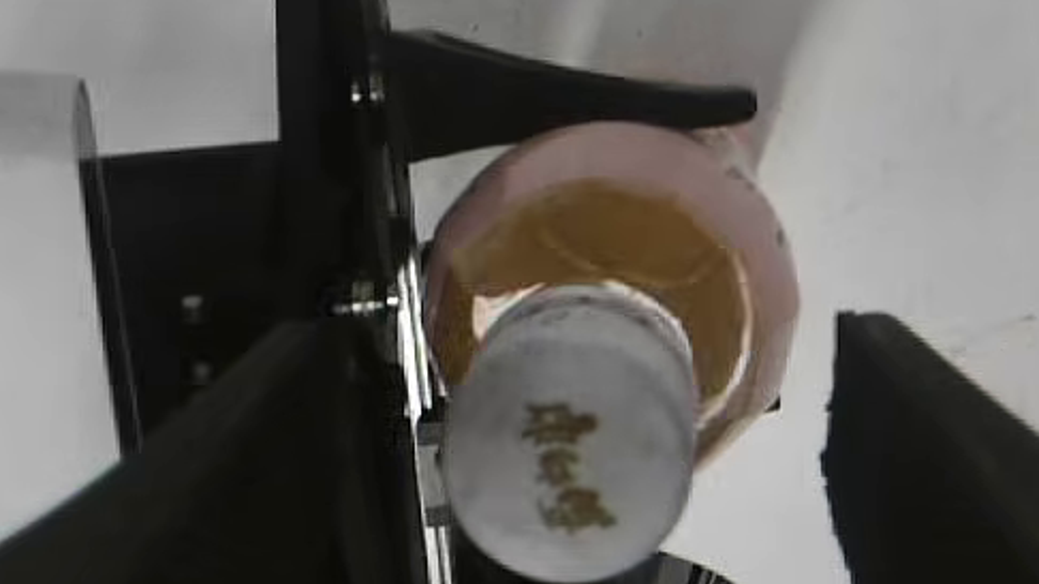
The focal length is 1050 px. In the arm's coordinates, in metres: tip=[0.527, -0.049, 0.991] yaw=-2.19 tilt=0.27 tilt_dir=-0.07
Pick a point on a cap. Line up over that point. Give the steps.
Cap: pixel (569, 460)
Spot straight below the gripper: (584, 394)
Offset right in the image ≈ -0.001 m
Offset up in the image ≈ -0.004 m
Image right, in the arm's axes = (cos(yaw), sin(yaw)) = (cos(-2.19), sin(-2.19)) = (-0.580, -0.814)
Image up, in the arm's axes = (-sin(yaw), cos(yaw)) = (0.814, -0.580)
Move = offset right · image right + offset up · image up = -0.001 · (-0.580, -0.814) + (-0.004) · (0.814, -0.580) = (-0.003, 0.003) m
New position = tip + move = (0.527, -0.049) + (-0.003, 0.003) = (0.524, -0.046) m
Length of the move = √((-0.003)² + 0.003²) = 0.004 m
Lined up before the move (within 0.02 m)? 0.004 < 0.02, so yes
